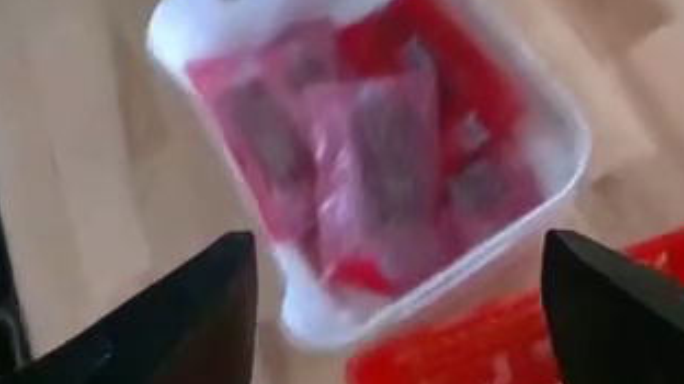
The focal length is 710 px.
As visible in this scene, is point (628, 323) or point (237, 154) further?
point (237, 154)

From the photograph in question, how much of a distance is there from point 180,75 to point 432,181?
138mm

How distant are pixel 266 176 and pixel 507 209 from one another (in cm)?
11.5

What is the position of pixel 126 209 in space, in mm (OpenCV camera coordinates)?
(-130, 10, 429)

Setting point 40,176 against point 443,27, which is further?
point 40,176

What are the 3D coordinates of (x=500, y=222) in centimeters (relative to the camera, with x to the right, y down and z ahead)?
(7.4, 1.4, 33.3)

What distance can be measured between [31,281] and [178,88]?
149 mm

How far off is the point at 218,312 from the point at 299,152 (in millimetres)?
270

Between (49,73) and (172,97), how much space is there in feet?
0.36

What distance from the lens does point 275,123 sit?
14.02 inches

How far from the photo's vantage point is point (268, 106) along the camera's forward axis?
361 millimetres

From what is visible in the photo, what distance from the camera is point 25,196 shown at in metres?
0.46

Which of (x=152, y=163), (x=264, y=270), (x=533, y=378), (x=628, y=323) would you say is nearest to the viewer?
(x=628, y=323)

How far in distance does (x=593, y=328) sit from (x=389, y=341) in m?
0.21

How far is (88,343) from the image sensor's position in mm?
71

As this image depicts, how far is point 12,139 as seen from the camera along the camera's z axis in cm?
48.0

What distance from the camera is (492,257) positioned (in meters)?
0.30

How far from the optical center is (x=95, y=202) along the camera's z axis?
0.44 metres

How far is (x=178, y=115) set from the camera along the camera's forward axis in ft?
1.42

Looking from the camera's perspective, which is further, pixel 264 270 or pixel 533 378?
pixel 264 270

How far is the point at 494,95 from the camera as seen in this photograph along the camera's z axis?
336 mm

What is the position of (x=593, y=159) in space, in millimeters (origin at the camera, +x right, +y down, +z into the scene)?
(118, -16, 334)

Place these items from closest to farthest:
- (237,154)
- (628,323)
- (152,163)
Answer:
(628,323) < (237,154) < (152,163)
